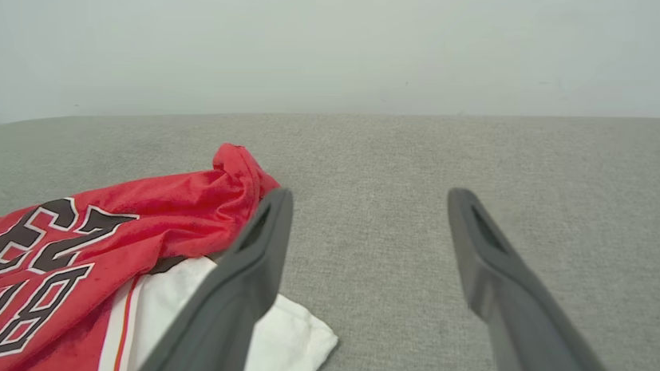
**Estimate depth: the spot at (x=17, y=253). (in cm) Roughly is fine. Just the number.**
32

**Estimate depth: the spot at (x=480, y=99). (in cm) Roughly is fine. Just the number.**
61

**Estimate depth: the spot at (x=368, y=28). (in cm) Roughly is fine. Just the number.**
58

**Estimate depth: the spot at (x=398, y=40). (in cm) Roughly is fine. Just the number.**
58

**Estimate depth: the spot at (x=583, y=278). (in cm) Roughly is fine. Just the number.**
24

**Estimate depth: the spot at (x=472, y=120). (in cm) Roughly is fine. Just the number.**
44

